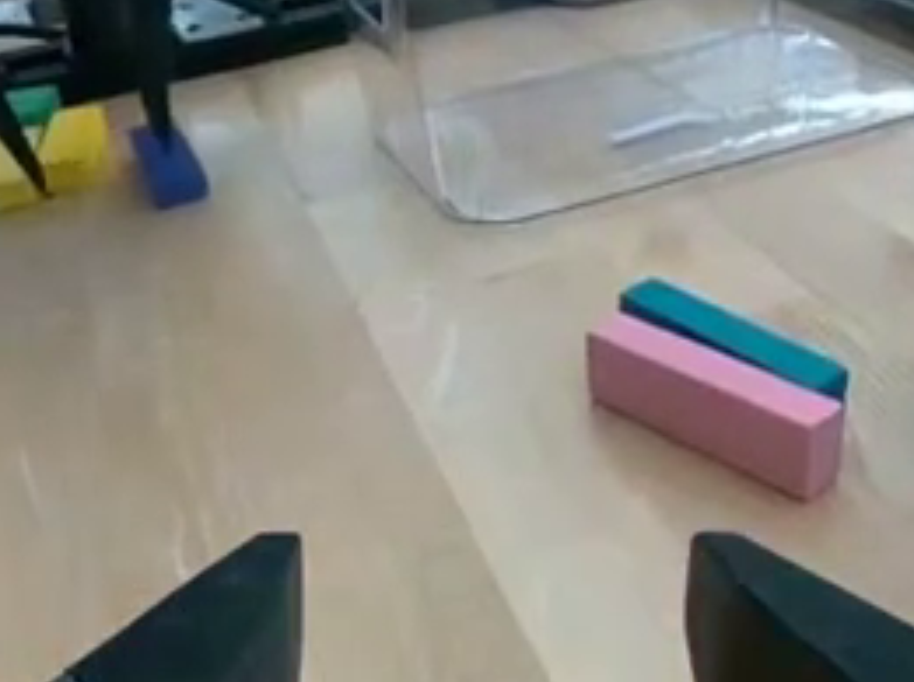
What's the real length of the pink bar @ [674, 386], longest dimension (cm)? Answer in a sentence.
Tip to tip, the pink bar @ [674, 386] measures about 7.6 cm.
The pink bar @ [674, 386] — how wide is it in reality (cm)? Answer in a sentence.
The pink bar @ [674, 386] is roughly 2.5 cm across.
